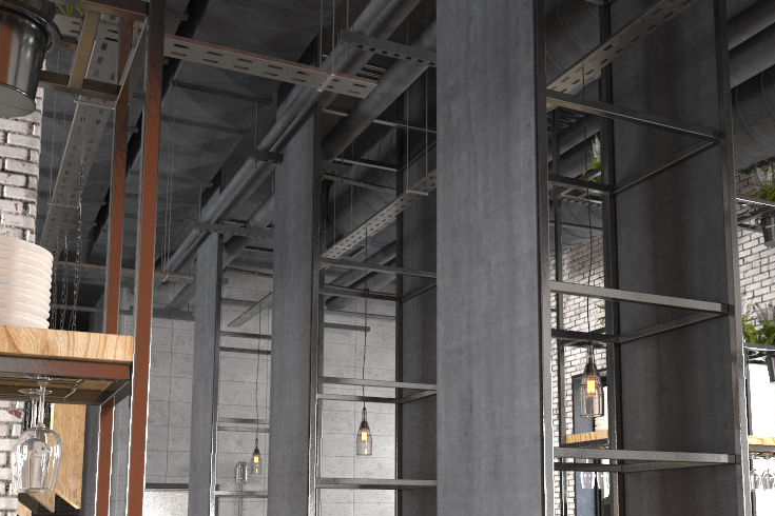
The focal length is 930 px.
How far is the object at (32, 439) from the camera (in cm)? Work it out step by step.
Endpoints: (32, 388), (34, 492)
Physical size ~ 27.4 cm
Size in pixels = sqrt((34 - 32)**2 + (492 - 388)**2) = 104 px
Depth = focal length * physical size / size in pixels = 930 * 27.4 / 104 = 245.0 cm
